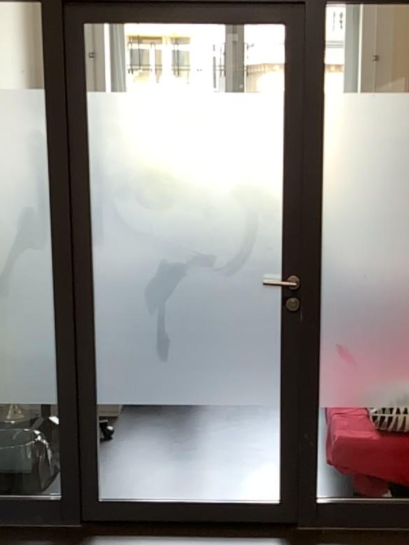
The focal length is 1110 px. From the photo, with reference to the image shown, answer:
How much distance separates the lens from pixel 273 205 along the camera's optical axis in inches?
173

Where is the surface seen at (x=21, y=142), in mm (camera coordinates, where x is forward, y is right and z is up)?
(4422, -707, 501)

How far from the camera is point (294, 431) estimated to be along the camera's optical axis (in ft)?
14.6

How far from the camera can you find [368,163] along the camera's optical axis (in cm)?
432

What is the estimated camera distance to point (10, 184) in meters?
4.43

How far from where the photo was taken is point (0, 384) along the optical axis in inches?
179

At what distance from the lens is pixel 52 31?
14.2 ft

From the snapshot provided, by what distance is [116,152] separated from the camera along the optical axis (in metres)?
4.40

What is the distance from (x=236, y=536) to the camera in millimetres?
4351

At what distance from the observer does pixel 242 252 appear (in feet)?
14.5

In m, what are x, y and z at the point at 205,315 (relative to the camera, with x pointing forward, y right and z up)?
(4.46, 0.00, -0.17)
